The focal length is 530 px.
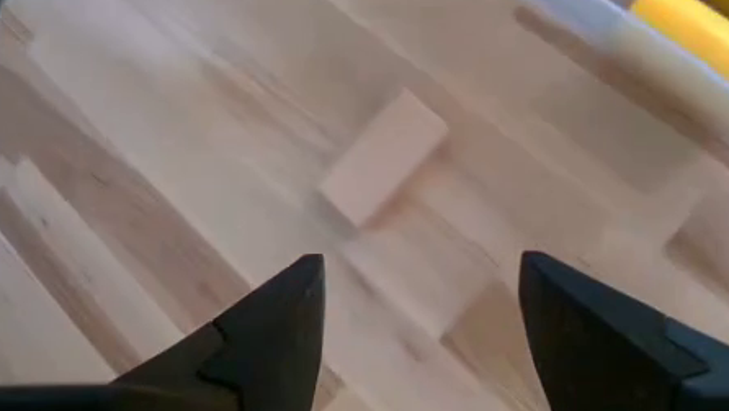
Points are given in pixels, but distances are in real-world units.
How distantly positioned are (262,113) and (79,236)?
0.129 metres

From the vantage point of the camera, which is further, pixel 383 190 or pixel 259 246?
pixel 259 246

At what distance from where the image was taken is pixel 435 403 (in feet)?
0.784

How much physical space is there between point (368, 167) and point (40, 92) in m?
0.219

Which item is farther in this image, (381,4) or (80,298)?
(80,298)

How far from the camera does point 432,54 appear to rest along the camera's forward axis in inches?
9.92

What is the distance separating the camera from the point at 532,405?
0.227m

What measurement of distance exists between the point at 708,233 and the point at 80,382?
12.49 inches

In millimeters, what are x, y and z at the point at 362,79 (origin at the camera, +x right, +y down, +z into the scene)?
(-1, -63, 261)

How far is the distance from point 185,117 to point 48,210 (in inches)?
4.04

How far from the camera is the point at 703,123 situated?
0.216m

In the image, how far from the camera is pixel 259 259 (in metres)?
0.269

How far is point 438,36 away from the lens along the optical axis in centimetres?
25.1

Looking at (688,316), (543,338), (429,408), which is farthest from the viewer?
(429,408)

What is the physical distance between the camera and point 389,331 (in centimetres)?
24.7

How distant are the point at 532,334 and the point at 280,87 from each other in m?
0.208

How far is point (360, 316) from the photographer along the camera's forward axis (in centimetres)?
25.2

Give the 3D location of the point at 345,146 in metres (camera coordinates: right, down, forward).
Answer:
(-0.009, -0.029, 0.261)

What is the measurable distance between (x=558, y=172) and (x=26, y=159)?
0.984 feet

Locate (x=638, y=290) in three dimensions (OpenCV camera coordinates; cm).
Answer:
(11.4, 3.5, 21.9)

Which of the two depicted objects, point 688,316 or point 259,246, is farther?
point 259,246

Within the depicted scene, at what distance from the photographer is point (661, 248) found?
0.714 ft

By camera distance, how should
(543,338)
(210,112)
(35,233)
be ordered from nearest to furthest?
(543,338)
(210,112)
(35,233)
